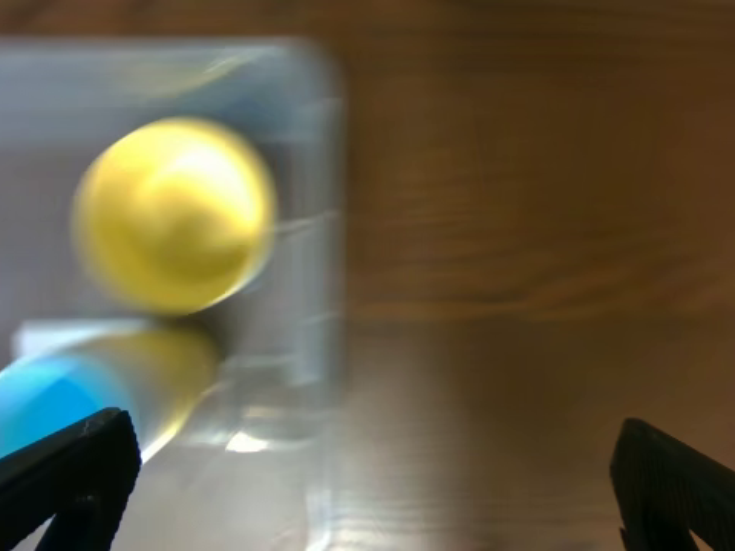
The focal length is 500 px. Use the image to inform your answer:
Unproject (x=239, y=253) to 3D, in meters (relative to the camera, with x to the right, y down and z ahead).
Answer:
(-0.094, -0.016, 0.367)

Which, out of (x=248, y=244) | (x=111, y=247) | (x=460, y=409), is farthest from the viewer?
(x=460, y=409)

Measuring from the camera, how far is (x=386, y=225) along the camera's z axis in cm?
38.3

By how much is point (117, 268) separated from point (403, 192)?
208 millimetres

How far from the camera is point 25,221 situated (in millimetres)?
383

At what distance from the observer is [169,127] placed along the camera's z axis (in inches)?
12.14

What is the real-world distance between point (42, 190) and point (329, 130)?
227mm

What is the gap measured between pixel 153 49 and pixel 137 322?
0.210 meters

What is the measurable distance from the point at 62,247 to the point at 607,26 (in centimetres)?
45.1

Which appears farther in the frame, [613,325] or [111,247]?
[613,325]

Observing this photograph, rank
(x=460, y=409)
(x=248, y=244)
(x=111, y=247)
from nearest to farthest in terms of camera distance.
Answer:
(x=111, y=247) → (x=248, y=244) → (x=460, y=409)

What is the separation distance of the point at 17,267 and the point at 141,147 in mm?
164

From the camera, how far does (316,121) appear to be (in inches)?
14.92

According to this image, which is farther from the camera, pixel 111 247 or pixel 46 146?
pixel 46 146

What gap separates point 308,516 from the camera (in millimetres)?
395

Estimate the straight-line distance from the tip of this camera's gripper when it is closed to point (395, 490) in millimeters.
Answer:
329

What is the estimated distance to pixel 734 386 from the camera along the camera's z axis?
385 mm

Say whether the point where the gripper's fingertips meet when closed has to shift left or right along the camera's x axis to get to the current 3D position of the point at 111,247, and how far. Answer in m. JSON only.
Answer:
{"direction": "left", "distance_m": 0.168}

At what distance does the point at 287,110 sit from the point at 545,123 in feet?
0.648

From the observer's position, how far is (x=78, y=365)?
25.6 cm

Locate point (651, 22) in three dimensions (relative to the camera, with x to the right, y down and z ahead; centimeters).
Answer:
(21.5, -19.2, 37.1)

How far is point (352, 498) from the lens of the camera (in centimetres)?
39.4

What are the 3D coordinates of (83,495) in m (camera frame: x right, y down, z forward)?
(-0.047, 0.037, 0.082)

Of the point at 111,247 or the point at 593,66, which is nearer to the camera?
the point at 111,247

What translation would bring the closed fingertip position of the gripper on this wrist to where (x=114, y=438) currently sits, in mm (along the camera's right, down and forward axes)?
(-47, -4, -3)

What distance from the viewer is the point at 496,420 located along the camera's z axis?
0.389 m

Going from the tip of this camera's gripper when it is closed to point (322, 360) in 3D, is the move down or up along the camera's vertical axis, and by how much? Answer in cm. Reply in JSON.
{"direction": "down", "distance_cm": 3.2}
